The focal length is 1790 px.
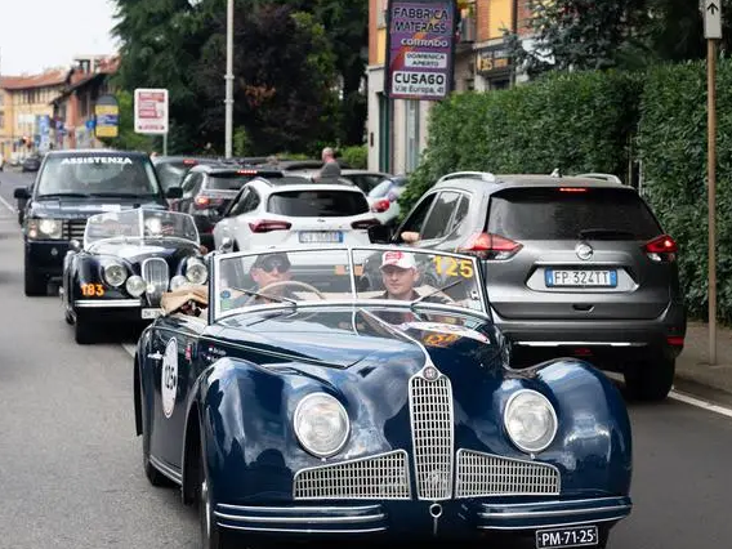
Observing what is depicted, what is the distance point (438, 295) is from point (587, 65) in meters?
20.0

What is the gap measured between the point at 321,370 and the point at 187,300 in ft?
8.10

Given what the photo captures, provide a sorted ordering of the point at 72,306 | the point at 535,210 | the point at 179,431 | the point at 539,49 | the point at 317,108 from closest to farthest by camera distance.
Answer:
the point at 179,431 < the point at 535,210 < the point at 72,306 < the point at 539,49 < the point at 317,108

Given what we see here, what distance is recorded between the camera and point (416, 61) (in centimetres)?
2538

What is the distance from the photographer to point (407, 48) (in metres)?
25.3

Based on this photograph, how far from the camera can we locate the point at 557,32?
28342 mm

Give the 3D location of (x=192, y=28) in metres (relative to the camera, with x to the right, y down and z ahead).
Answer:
(-6.63, -9.40, 68.77)

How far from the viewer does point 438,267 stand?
27.9ft

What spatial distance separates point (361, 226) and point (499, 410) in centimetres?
1629

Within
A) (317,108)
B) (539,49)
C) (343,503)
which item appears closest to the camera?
(343,503)

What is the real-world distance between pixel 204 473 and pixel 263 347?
62 cm

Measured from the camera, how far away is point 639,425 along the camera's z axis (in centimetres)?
1214

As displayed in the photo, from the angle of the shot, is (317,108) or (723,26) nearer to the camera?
(723,26)

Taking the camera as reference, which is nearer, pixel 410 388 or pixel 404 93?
pixel 410 388

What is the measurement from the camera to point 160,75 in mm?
70631

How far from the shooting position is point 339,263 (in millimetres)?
8433

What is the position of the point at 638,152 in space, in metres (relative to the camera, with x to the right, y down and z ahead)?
(3.10, -1.39, 20.26)

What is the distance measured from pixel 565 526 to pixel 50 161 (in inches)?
742

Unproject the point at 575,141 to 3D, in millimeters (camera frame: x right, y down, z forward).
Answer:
(2580, -1644, 21940)

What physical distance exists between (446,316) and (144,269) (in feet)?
22.5

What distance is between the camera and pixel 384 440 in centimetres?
684

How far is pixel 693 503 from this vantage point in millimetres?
9212

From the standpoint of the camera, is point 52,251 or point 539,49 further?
point 539,49
